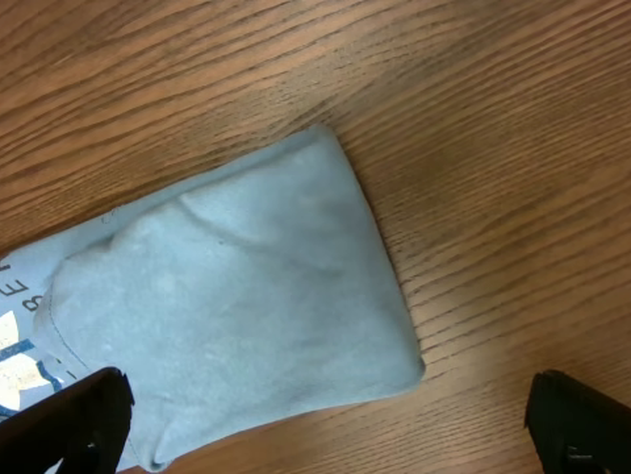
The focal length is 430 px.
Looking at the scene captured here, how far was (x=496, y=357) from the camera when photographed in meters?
0.25

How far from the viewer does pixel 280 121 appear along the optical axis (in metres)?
0.22

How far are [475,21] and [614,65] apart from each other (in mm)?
72

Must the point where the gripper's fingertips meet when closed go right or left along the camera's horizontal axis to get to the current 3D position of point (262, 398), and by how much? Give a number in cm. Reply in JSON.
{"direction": "left", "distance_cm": 3.0}

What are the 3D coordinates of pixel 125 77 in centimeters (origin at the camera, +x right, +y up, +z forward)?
(-9.9, 8.3, 22.3)

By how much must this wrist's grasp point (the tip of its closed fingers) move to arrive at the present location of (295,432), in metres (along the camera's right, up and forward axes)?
(-0.016, -0.094, 0.186)

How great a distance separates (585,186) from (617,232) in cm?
3.3

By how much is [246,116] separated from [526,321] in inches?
7.71

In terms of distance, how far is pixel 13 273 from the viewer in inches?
9.59

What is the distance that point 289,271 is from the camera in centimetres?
21.2

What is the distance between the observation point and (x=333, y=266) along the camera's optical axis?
8.51 inches

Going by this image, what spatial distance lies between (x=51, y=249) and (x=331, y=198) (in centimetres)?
16.0

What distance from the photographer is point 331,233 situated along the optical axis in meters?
0.21

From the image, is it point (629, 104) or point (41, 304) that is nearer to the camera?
point (629, 104)

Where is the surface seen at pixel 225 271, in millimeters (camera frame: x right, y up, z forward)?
(-44, -17, 212)

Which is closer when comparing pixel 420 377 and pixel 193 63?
pixel 193 63

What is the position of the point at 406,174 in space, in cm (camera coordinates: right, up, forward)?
(4.9, 3.3, 22.6)

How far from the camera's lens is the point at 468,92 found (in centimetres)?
21.1

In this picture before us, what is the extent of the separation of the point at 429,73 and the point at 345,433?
0.22 m

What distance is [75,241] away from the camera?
240 millimetres

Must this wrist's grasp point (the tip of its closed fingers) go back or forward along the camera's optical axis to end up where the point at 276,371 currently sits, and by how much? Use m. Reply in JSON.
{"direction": "forward", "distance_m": 0.127}

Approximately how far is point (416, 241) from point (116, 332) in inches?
6.57

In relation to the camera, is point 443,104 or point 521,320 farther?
point 521,320

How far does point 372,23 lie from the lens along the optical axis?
206 mm

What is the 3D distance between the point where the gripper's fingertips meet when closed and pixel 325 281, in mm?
121
